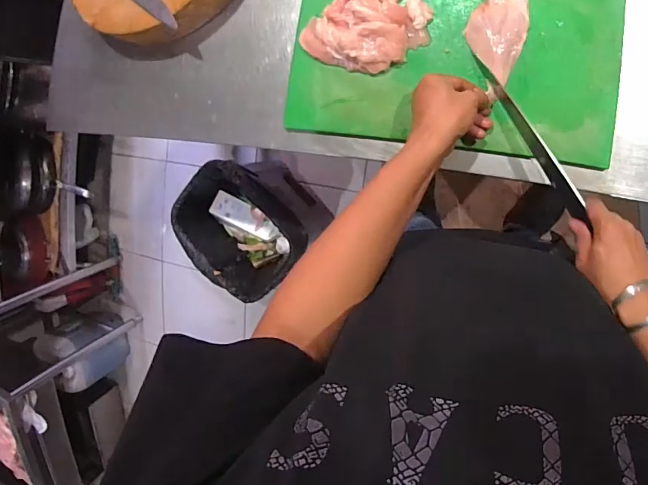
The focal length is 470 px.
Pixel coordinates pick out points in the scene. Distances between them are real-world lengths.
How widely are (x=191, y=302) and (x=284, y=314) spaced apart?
4.600ft

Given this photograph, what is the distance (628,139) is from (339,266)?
0.42 meters

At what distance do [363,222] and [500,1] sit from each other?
0.33 metres

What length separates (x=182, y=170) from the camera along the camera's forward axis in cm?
165.8

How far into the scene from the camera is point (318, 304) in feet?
1.42

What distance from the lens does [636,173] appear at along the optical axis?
0.51 meters

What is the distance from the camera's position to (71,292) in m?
1.56

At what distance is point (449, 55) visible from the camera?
549 mm

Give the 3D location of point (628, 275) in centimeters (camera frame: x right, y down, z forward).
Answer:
(30.6, 3.7, 39.8)

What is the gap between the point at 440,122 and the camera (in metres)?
0.48

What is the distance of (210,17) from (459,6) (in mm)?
364

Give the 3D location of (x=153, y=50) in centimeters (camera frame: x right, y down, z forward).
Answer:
(-28.3, -29.2, 65.5)

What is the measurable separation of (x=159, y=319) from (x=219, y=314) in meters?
0.27

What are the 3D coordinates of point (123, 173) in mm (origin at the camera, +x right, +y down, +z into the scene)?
(-804, -256, 1704)

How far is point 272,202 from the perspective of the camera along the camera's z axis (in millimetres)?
1136

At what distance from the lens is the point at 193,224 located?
4.064ft

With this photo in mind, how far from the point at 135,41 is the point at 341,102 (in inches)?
13.84

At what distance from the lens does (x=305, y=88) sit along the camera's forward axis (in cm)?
60.5
